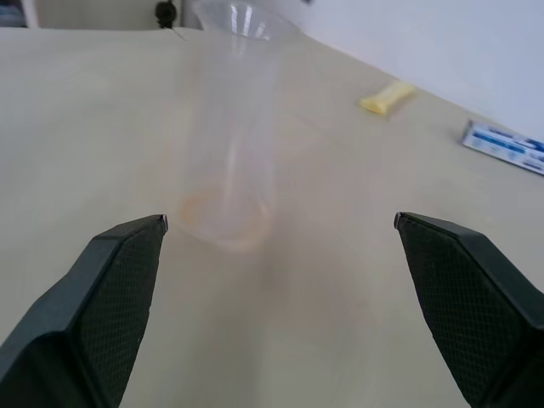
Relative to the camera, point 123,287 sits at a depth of 7 centimetres.
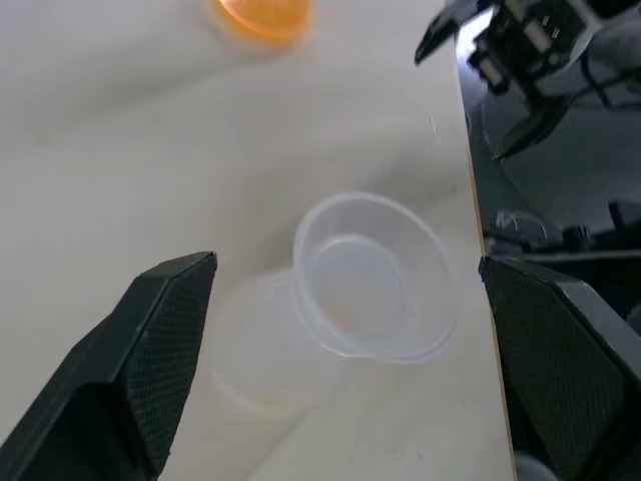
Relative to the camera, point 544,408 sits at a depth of 8 centimetres.
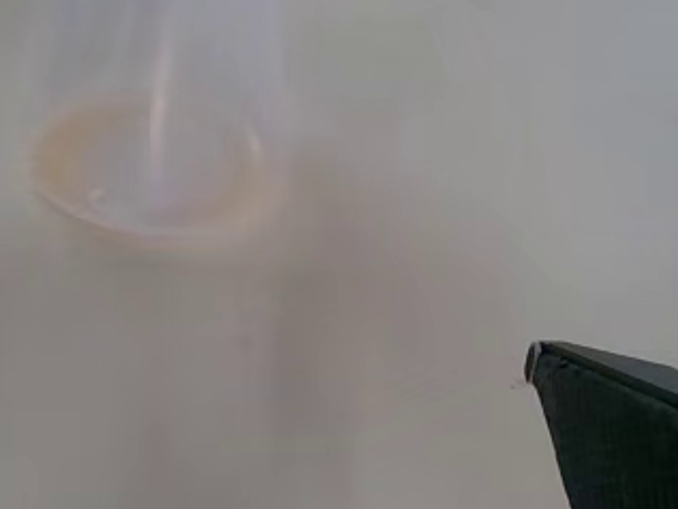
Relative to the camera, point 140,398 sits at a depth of 21 centimetres.
